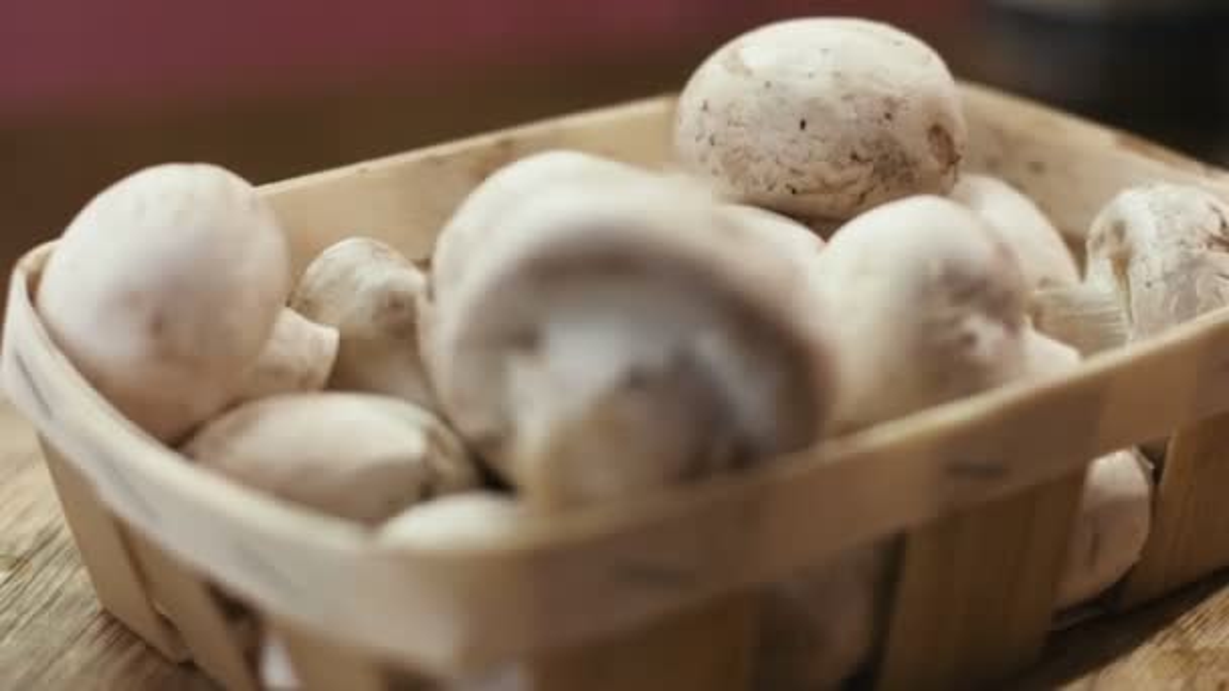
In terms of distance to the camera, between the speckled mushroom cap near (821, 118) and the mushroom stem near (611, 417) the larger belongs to the speckled mushroom cap.
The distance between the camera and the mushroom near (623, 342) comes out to 12 in.
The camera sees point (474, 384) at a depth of 13 in.
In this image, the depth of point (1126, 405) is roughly 14 in.
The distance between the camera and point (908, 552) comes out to 14 in.
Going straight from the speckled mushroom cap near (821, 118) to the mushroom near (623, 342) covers 4 in.
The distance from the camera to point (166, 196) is 14 in.
